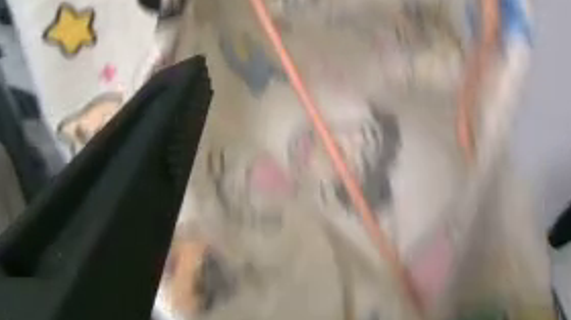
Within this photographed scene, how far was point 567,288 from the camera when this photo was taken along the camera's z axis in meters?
1.119

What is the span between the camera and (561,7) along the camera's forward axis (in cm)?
129.8

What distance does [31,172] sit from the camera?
0.404m

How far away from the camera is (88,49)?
0.334 m

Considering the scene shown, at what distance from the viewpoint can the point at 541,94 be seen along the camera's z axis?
1.228 m
